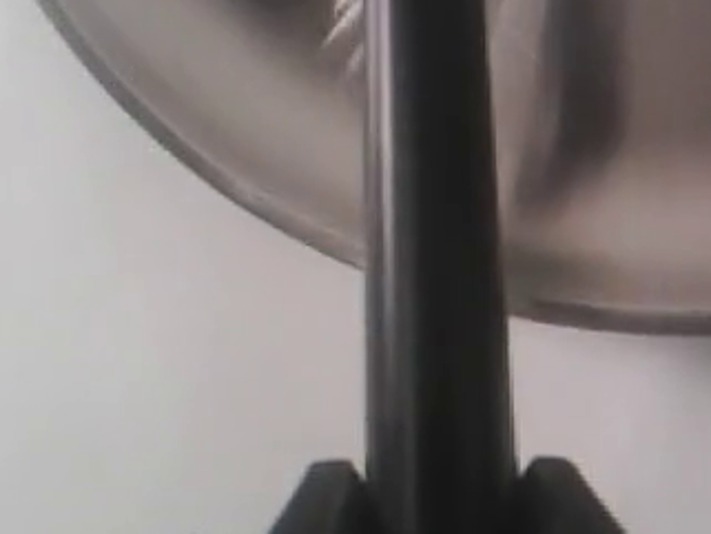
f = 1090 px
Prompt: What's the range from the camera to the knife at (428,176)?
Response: 111 mm

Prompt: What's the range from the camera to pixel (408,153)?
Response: 112 mm

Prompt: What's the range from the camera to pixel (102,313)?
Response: 205 mm

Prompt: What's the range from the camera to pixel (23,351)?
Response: 211 mm

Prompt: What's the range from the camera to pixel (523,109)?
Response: 171 mm

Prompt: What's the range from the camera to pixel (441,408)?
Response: 104 mm

